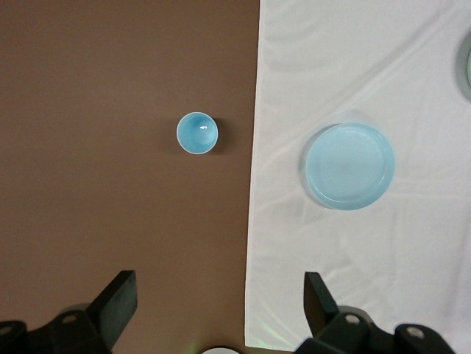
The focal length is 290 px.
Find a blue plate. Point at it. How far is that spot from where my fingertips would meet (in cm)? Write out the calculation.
Where the fingertips would meet: pixel (219, 288), depth ≈ 16.4 cm
Blue plate: pixel (350, 164), depth ≈ 60.2 cm
Ahead = object depth - fingertip depth = 60.2 - 16.4 = 43.8 cm
Right of the fingertips ≈ 24.9 cm
Down from the fingertips ≈ -9.6 cm
Straight-line distance = √(ahead² + right² + down²) = √(43.8² + 24.9² + (-9.6)²) = 51.3 cm
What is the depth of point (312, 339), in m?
0.088
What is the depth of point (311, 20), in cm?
55.6
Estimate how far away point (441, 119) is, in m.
0.584
